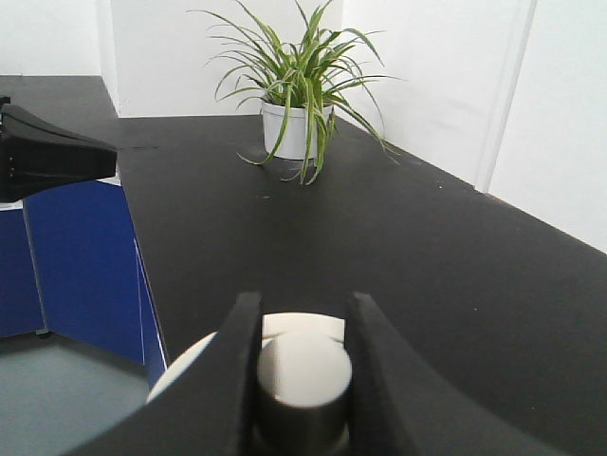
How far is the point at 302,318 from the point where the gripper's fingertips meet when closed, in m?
0.034

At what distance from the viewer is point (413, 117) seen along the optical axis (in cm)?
124.7

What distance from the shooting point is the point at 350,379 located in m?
0.106

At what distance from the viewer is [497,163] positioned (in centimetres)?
101.4

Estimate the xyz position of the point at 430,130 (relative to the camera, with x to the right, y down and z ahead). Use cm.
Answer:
(32.3, -21.3, 119.5)

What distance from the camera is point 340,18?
1523 millimetres

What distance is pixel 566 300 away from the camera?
2.208 feet

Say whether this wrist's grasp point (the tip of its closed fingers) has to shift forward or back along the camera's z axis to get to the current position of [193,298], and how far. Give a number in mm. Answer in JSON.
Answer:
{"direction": "forward", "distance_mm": 488}

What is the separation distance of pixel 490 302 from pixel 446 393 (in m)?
0.630

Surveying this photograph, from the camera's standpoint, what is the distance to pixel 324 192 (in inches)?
38.17

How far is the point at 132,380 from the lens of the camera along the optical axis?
4.972 ft

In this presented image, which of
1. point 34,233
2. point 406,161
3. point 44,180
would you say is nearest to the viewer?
point 44,180

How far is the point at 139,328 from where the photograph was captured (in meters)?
1.373

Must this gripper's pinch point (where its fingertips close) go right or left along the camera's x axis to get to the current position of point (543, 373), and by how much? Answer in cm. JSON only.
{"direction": "right", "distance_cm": 27.1}

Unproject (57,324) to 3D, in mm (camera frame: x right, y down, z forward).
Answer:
(-801, 359, 1532)

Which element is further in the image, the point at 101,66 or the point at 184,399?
the point at 101,66

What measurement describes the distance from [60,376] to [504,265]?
4.628 feet

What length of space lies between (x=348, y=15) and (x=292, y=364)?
1.537 meters

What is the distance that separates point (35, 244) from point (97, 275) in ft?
0.745

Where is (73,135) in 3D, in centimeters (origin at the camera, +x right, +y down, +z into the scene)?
(-16.0, -5.5, 32.6)

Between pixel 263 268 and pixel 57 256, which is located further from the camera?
pixel 57 256

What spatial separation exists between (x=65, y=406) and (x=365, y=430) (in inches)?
62.62

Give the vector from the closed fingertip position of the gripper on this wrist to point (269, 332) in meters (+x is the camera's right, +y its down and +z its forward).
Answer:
(-0.010, 0.006, 0.023)

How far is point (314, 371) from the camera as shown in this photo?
105 millimetres

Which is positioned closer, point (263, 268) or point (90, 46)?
point (263, 268)

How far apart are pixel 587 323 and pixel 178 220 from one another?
0.632m

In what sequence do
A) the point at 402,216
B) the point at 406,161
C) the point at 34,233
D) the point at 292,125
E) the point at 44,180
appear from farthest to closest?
1. the point at 34,233
2. the point at 406,161
3. the point at 292,125
4. the point at 402,216
5. the point at 44,180
